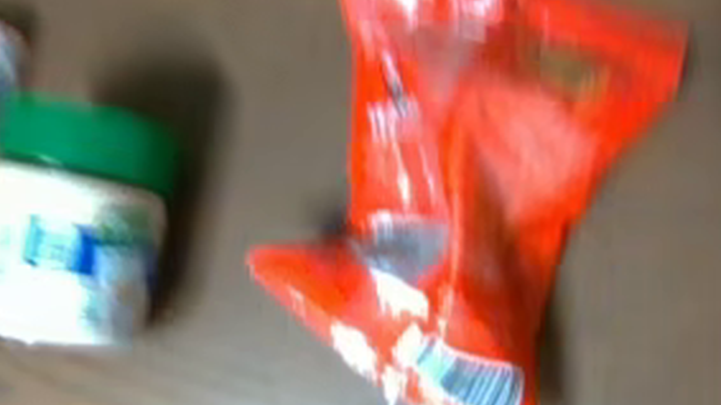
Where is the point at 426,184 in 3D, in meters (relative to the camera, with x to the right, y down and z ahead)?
(0.020, -0.005, 0.267)

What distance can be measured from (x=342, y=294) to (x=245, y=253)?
6.3 centimetres

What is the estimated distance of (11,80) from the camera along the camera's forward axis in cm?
34.7

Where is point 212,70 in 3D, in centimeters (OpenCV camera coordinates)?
(-6.0, -5.3, 33.1)

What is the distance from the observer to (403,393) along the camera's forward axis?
0.268 meters

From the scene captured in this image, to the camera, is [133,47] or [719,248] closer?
[719,248]

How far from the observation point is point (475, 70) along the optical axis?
27.3 cm

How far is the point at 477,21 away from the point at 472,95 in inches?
1.11

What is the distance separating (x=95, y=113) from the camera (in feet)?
0.903

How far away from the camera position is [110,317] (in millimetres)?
278

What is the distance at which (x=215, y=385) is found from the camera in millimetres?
311

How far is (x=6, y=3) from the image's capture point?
0.363 m

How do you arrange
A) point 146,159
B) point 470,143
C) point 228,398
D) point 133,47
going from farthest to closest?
point 133,47, point 228,398, point 146,159, point 470,143

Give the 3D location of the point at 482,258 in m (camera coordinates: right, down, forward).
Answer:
(0.037, 0.017, 0.258)

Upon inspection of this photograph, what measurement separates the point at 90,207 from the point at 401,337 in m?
0.111

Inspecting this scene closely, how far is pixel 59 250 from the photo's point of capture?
266 mm

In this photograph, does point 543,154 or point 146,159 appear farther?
point 146,159

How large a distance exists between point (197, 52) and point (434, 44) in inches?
4.19

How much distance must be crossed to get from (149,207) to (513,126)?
12.8cm

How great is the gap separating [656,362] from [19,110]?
0.228 meters

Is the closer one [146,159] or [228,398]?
[146,159]

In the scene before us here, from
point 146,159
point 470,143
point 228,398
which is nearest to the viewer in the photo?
point 470,143

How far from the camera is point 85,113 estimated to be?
27.4cm
